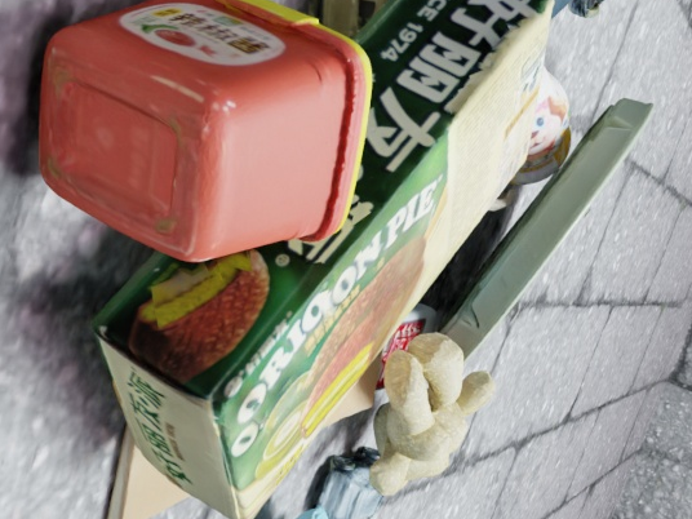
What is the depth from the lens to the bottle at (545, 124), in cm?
74.0
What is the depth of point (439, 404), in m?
0.70
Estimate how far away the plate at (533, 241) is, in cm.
81.4
